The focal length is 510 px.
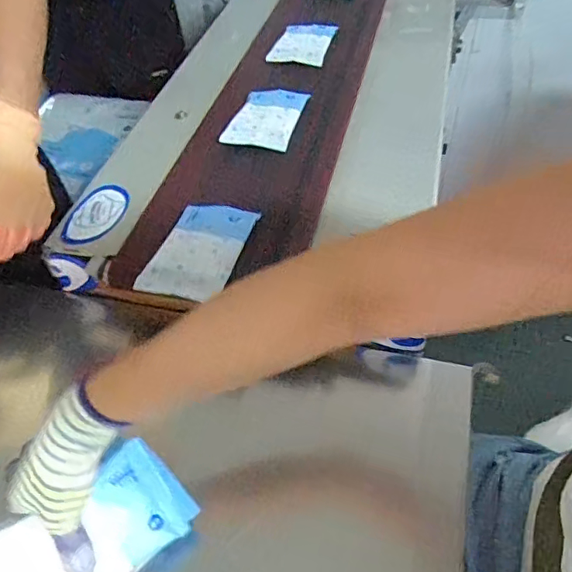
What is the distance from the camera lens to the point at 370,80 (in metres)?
1.382

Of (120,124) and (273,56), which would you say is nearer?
(273,56)

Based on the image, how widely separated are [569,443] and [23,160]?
0.708 m

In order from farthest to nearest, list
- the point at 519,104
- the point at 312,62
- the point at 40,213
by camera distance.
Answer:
the point at 519,104, the point at 312,62, the point at 40,213

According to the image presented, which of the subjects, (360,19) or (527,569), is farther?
(360,19)

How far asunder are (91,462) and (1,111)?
31.6cm

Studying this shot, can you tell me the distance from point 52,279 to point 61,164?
1.602 ft

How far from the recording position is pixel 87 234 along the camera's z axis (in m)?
0.566

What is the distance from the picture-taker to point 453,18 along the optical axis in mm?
1240

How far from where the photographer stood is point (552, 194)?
0.250 meters

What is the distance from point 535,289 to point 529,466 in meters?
0.351

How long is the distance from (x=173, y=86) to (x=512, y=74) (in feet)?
2.888

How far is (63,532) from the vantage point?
0.357 metres

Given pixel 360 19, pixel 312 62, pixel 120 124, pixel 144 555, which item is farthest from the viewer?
pixel 120 124

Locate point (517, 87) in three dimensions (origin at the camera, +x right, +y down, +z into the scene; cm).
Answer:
(63.1, -54.0, 138.4)

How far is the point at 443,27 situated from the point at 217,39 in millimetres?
562

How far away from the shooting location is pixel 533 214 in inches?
9.90

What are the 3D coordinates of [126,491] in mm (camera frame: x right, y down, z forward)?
(-126, 162, 402)

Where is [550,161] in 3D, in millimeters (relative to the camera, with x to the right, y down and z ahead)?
(890, -418, 1707)

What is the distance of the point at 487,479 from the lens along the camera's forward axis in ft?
1.665

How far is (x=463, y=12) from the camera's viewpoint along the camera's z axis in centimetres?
122.9

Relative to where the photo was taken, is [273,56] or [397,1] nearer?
[273,56]

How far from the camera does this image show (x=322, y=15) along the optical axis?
104.0 cm
